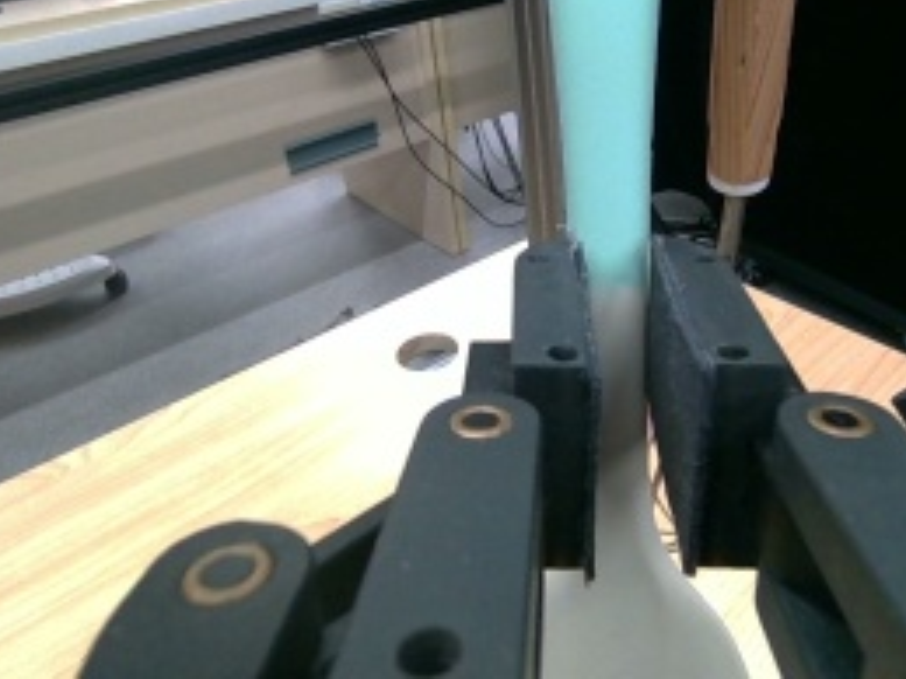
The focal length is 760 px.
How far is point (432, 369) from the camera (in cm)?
58.1
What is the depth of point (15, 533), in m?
0.470
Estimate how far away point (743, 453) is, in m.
0.077
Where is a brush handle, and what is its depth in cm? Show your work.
Location: (750, 40)
Opposite edges: (716, 12), (793, 20)
Size in pixels = √((793 − 716)² + (20 − 12)²) = 77 px
Actual size ≈ 1.7 cm
Distance = focal length × actual size / size in pixels = 760 × 1.7 / 77 = 16.8 cm
